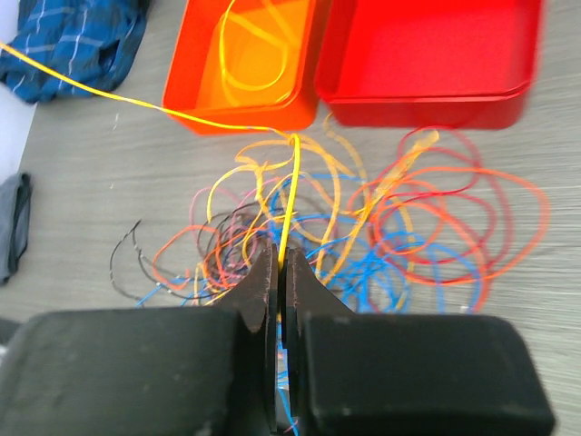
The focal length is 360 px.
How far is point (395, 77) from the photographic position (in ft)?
1.217

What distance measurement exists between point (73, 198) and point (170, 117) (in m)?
0.210

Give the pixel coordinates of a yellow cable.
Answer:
(291, 195)

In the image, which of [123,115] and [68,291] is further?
[123,115]

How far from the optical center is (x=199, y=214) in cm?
44.2

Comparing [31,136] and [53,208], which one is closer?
[53,208]

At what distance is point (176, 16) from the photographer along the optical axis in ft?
1.824

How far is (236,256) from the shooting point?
39.8cm

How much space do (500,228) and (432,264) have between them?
0.209 ft

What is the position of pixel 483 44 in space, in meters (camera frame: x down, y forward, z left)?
(-0.167, 0.341, -0.185)

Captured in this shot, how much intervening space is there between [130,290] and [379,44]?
0.425 metres

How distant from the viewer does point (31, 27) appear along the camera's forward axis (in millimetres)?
648

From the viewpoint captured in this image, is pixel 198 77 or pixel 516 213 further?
pixel 198 77

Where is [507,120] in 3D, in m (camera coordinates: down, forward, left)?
(-0.084, 0.304, -0.187)

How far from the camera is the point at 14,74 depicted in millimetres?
626

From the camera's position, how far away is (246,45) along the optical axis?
47.2 centimetres

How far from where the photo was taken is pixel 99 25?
1.953 ft

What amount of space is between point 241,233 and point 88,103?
417mm
